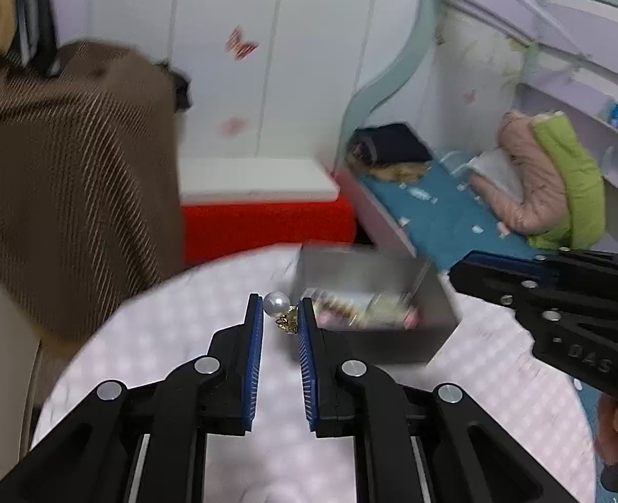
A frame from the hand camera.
[request] What's the depth of the point at column 298, row 126 in this frame?
[reply] Approx. 4.3 feet.
[request] Say the depth of the point at column 493, row 95.
[reply] Approx. 4.7 feet.
[request] Depth estimate for the point at column 456, row 335, please.
[reply] Approx. 1.1 feet.
[request] Give me the range from the camera to the point at column 391, row 147.
[reply] Approx. 4.0 feet.
[request] The point at column 456, row 335 from the point at column 298, row 126, distance?
[reply] Approx. 3.9 feet.
[request] Tell me the distance between the point at column 391, row 147 and the point at column 245, row 387.
[reply] Approx. 4.2 feet.
[request] Determine whether the point at column 265, row 117 is positioned farther from the camera than the point at column 245, row 387.
[reply] Yes.
